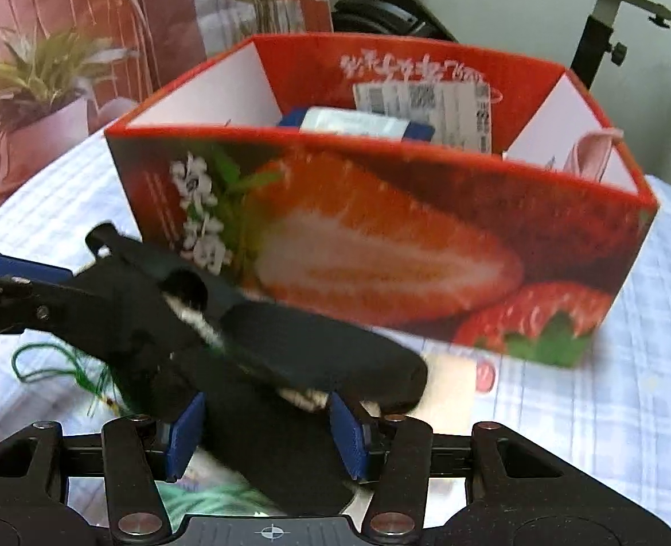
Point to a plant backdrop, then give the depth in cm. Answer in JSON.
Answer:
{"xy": [18, 86], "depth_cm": 44.4}

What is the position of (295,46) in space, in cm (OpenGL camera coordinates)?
(-3.2, 21.9, -37.2)

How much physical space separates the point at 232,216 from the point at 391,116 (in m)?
0.226

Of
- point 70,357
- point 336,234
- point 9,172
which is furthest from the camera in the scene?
point 9,172

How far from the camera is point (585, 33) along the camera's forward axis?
702 mm

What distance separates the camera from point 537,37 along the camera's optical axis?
3.218 feet

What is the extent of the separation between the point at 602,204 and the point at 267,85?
0.338 meters

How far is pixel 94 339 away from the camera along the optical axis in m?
0.159

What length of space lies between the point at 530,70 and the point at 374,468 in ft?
1.193

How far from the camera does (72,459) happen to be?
7.1cm

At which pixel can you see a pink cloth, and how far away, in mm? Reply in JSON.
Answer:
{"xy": [592, 155], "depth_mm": 217}

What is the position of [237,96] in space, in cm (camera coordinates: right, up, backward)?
(-8.3, 15.8, -35.2)

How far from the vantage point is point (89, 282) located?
0.577 feet

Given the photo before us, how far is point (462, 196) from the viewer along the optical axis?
18.8 cm

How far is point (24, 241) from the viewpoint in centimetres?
35.7

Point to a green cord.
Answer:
(58, 367)

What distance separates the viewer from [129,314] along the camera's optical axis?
17.2cm

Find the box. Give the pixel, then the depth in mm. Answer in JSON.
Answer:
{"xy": [379, 235], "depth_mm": 219}

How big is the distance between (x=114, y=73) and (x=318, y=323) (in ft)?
1.999

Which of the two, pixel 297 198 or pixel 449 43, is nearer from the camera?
pixel 297 198

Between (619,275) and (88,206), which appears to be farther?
(88,206)
